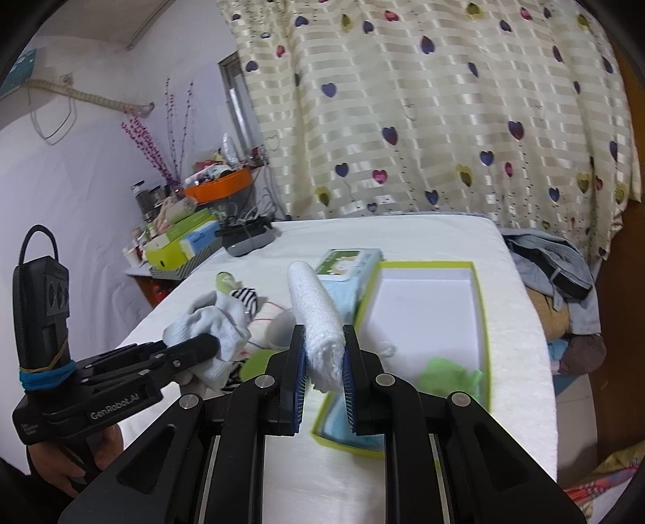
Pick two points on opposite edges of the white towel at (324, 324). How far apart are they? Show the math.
Physical size ~ 1.7 cm
Opposite edges: (305, 329), (341, 321)
Apparent size = sqrt((341 - 305)**2 + (329 - 321)**2) = 37 px
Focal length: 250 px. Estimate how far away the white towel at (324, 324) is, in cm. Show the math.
Depth = focal length * physical size / apparent size = 250 * 1.7 / 37 = 11.5 cm
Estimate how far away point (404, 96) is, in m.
0.537
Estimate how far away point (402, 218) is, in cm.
58.4
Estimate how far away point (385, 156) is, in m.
0.719
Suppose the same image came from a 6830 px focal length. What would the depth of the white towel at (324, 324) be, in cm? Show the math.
Depth = focal length * physical size / apparent size = 6830 * 1.7 / 37 = 313.8 cm
